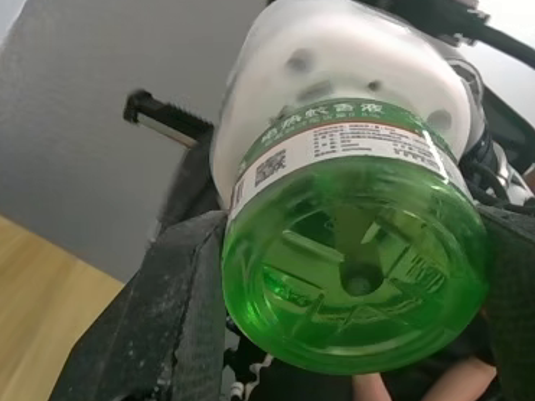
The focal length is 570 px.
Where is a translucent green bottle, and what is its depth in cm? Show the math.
Pixel: (355, 254)
Opposite edges: (355, 100), (355, 372)
Span in the image = 372 - 100 = 272 px
Real span ≈ 4.9 cm
Distance from the camera = focal length · real span / span in the image = 570 · 4.9 / 272 = 10.3 cm
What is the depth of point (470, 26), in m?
0.18
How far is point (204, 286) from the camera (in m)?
0.08
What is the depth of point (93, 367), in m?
0.06
